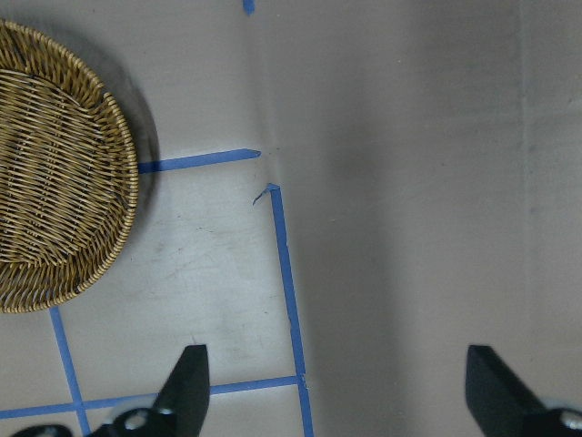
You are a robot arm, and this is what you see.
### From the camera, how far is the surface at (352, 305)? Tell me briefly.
That's 41.9 centimeters.

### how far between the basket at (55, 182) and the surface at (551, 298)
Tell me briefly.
~49.3 centimeters

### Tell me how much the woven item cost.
The photo doesn't show what it cost, so I can't tell.

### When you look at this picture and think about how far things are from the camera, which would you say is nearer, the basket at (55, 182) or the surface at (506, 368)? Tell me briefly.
The surface at (506, 368) is closest.

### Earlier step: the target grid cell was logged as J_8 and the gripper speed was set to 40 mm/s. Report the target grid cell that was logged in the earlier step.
The target grid cell was logged as J_8.

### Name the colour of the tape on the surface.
Blue

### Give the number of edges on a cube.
12 edges

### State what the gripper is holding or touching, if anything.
Nothing, it looks empty

